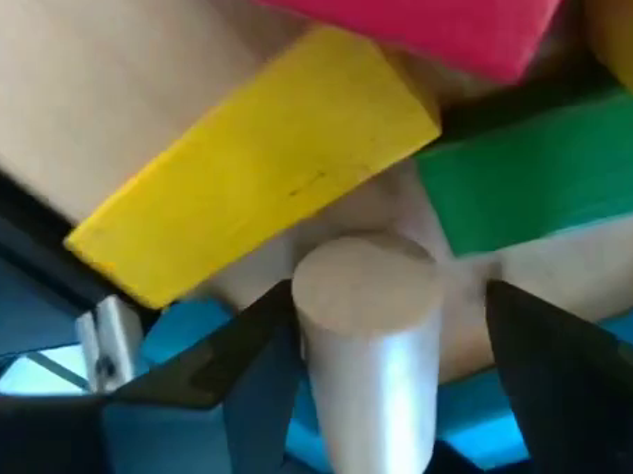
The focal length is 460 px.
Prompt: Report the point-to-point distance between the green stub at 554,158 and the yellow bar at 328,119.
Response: ~3.7 centimeters

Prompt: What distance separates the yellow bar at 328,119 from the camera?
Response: ~7.3 centimeters

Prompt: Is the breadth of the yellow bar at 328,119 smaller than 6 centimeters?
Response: yep

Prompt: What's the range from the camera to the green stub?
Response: ~7.3 centimeters

